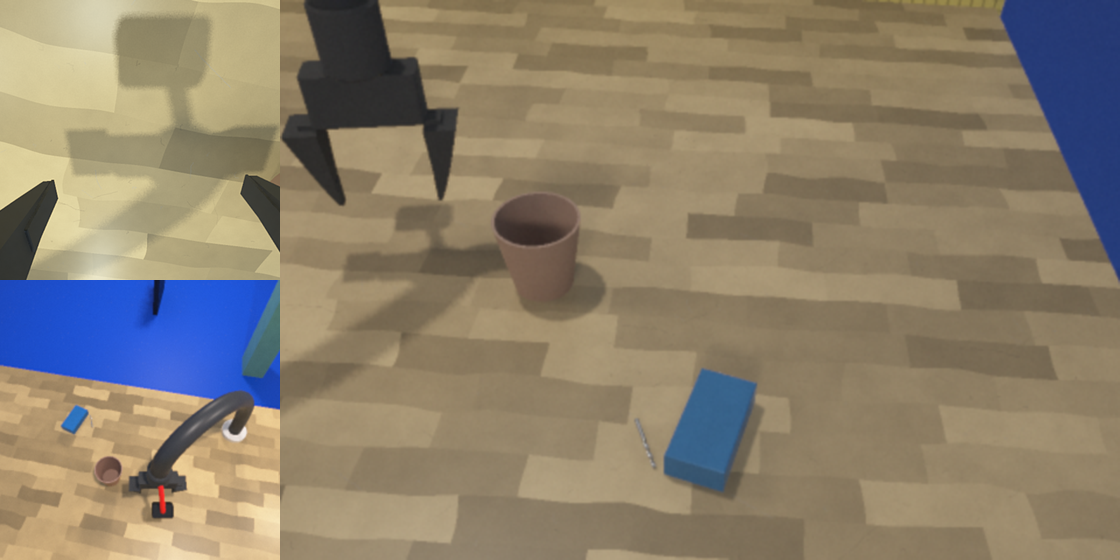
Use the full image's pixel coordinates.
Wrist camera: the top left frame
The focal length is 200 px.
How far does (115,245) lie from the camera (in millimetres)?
232

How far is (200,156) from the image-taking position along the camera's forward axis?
182mm

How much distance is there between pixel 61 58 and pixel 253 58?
135 mm

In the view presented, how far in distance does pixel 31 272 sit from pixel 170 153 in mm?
238

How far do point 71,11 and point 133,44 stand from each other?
0.044 metres

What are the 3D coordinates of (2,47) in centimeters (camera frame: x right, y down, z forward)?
(-9.4, -6.3, 13.4)

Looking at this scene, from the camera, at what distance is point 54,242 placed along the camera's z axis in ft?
0.742

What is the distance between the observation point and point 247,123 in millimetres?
170

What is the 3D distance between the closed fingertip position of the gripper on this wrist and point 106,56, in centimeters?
9.4

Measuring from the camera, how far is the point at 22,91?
0.487ft

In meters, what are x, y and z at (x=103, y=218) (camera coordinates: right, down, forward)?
(-0.039, 0.083, 0.213)

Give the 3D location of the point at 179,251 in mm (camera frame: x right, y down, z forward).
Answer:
(47, 131, 242)

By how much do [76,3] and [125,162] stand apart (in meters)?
0.122

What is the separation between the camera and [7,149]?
0.170 m

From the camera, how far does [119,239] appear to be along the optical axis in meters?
0.228

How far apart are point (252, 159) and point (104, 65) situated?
0.492ft

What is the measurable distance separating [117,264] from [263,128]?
22.1 centimetres

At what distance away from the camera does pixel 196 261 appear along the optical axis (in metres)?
0.252

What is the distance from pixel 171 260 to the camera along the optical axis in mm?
249

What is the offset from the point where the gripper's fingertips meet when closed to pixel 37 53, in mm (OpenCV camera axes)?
(-76, -84, 33)
